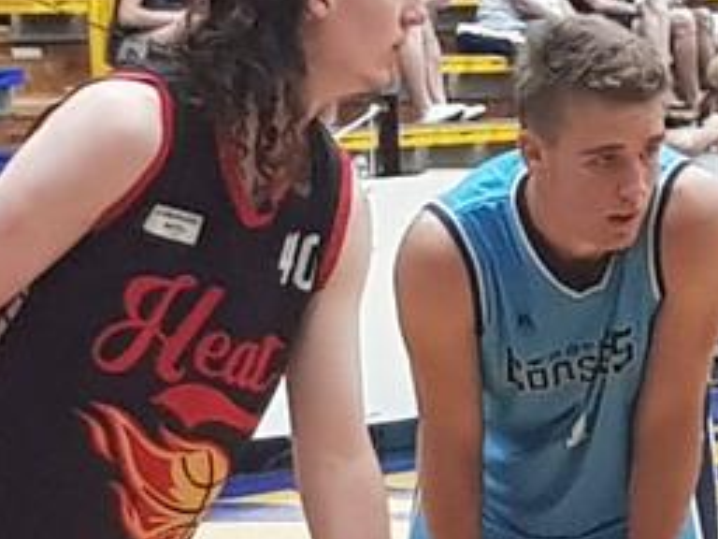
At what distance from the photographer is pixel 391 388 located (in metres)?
12.0

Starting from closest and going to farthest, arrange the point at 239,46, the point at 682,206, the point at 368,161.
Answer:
1. the point at 239,46
2. the point at 682,206
3. the point at 368,161

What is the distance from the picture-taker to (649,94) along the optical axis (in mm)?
4097

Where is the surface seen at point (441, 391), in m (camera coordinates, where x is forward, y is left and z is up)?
(4.32, -0.11, -0.16)

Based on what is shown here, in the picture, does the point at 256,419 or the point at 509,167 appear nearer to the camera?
the point at 256,419

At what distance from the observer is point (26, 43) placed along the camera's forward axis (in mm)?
15244

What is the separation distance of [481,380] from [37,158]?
1.12 meters

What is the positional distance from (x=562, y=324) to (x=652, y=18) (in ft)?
37.5

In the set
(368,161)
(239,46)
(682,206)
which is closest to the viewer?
(239,46)

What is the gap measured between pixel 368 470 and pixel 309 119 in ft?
1.42

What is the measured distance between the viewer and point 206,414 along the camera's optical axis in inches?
144

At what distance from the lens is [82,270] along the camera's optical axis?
352cm

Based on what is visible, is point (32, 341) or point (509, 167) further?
point (509, 167)

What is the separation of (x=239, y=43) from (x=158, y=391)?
1.32 feet

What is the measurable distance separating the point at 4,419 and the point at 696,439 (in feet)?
3.64

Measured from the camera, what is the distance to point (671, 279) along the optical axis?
14.0ft

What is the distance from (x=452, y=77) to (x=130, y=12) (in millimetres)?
2919

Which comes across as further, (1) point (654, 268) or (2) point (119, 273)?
(1) point (654, 268)

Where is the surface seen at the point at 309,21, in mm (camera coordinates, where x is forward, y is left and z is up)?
(3465, 51, 260)

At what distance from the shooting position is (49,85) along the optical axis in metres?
15.3

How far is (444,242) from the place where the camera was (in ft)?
14.1

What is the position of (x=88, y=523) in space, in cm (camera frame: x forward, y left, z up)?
(362, 30, -28)

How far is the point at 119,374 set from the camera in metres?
3.59
